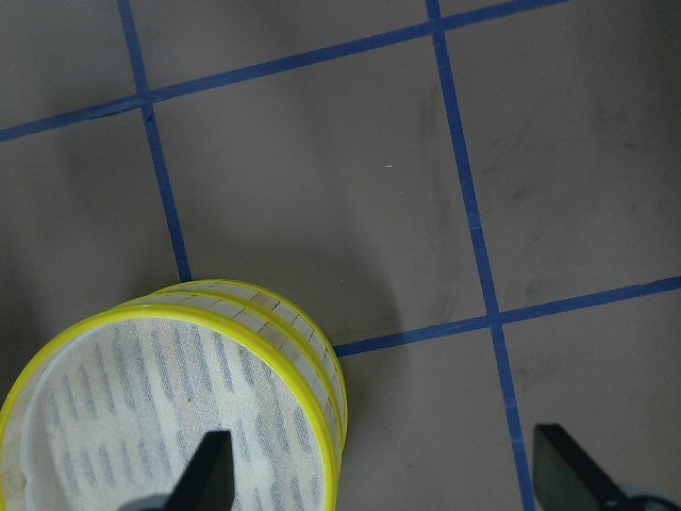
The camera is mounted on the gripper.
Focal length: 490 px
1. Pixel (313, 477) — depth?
Depth: 32.9 cm.
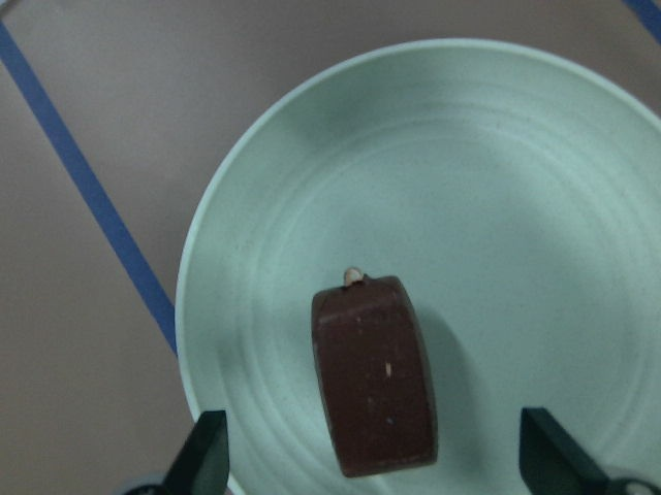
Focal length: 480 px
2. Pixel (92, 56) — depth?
Depth: 22.2 cm.
